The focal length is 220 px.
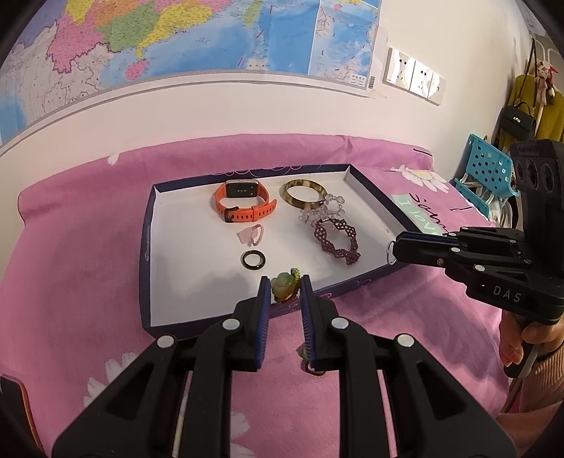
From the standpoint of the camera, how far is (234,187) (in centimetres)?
26.6

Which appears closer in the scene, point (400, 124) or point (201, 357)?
point (201, 357)

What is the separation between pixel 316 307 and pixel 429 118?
64.3 centimetres

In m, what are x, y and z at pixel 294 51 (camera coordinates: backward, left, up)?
(-0.267, -0.017, 0.287)

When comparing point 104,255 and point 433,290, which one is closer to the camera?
point 104,255

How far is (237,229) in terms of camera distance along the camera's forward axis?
23.5 cm

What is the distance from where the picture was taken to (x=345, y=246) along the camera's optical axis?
0.238 meters

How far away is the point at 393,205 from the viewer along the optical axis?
26.9cm

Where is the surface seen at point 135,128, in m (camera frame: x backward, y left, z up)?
(-0.258, 0.236, 0.157)

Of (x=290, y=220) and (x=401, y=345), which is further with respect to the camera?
(x=290, y=220)

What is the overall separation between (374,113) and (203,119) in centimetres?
35.1

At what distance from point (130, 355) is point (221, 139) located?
1.055 ft

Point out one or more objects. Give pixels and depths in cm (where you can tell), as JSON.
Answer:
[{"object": "black ring", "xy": [253, 260]}, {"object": "orange watch", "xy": [241, 204]}, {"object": "tray", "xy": [146, 247], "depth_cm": 17.2}, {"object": "green pendant", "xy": [283, 286], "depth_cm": 12.1}, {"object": "pink blanket", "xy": [71, 268]}, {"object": "dark red bead bracelet", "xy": [337, 243]}]

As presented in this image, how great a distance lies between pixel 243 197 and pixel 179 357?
232 millimetres

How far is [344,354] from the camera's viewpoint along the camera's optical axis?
0.064m

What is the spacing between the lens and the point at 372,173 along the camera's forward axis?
0.383 meters

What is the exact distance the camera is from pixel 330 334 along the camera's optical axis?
0.247 ft

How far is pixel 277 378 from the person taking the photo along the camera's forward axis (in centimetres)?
13.2
